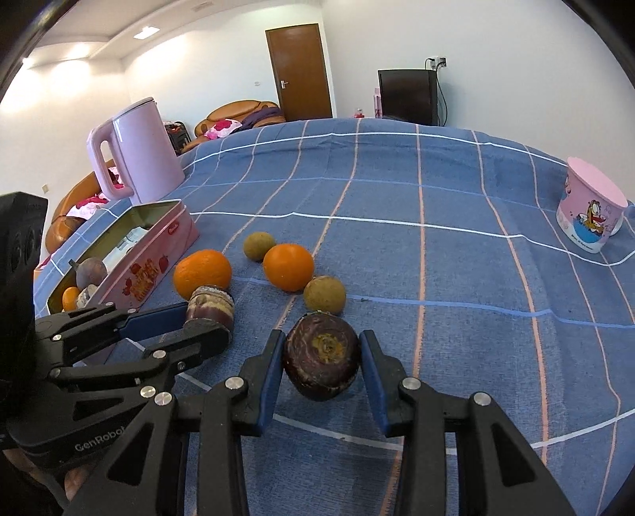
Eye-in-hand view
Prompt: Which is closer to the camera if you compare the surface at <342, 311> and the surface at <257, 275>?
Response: The surface at <342, 311>

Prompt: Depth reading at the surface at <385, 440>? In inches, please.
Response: Approx. 3.8 in

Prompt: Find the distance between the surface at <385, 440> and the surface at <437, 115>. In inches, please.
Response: Approx. 66.1 in

